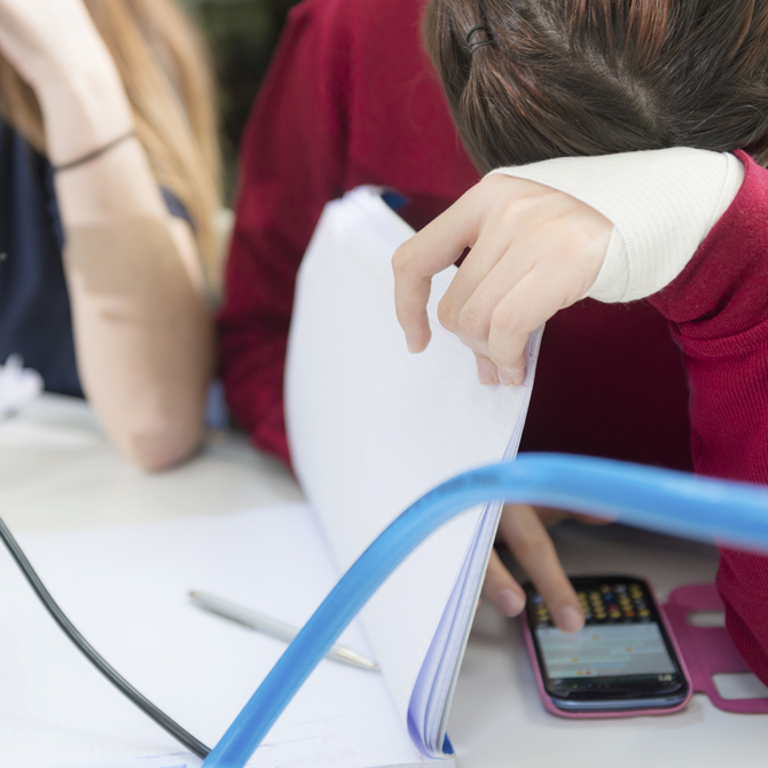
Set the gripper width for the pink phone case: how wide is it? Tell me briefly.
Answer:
Close to 73 millimeters.
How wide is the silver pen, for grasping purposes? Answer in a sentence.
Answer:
I'd estimate 10 millimeters.
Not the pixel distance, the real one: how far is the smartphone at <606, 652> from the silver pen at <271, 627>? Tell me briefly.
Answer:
About 185 millimeters, straight-line.
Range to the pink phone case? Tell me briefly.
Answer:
667 millimeters.
